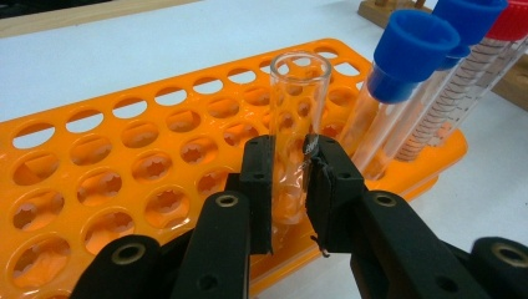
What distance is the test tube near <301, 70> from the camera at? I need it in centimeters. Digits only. 6.9
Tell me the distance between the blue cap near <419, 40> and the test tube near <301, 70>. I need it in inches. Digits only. 1.1
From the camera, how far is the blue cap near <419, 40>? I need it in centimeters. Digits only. 6.0
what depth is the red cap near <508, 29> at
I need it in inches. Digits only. 3.2
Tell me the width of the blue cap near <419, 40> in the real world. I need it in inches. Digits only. 0.6
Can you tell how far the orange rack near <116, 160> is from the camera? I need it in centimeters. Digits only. 12.5
